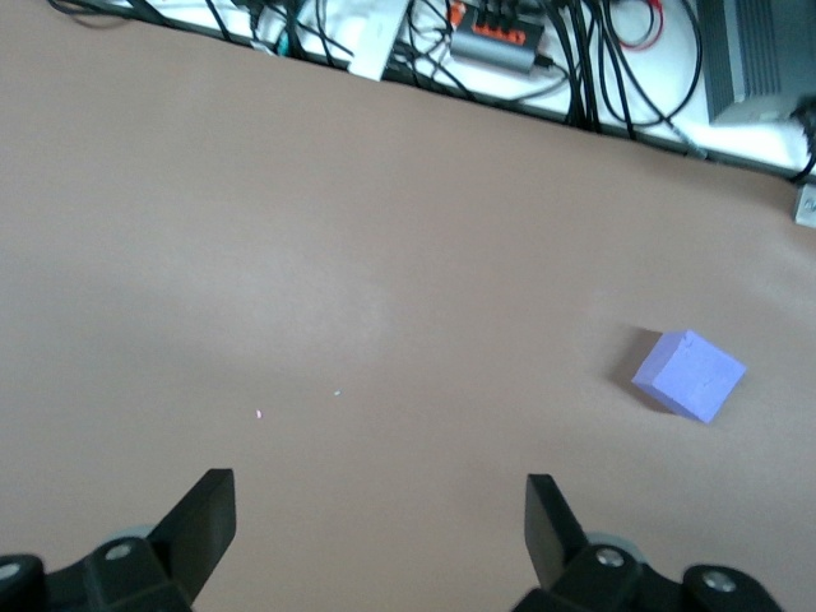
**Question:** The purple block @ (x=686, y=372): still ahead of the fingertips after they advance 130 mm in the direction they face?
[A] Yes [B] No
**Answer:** A

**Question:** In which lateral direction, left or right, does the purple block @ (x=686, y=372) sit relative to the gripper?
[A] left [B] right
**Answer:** B

